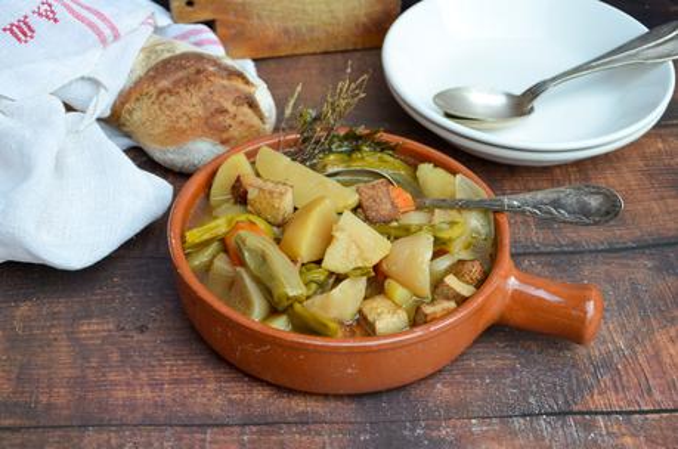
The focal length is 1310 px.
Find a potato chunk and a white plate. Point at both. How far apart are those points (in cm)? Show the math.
Potato chunk: pixel (303, 180), depth: about 85.8 cm
White plate: pixel (525, 155), depth: about 93.1 cm
Offset in the image plane: about 15.7 cm
Depth offset = 93.1 - 85.8 = 7.3 cm
Distance = sqrt(offset in the image plane^2 + depth offset^2) = sqrt(15.7^2 + 7.3^2) = 17.3 cm
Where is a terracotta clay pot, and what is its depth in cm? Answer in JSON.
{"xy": [378, 350], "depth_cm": 76.8}
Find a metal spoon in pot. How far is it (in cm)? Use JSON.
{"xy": [529, 201], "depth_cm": 84.3}
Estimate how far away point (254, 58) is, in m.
1.098
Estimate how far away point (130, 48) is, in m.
0.962
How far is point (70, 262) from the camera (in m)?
0.850
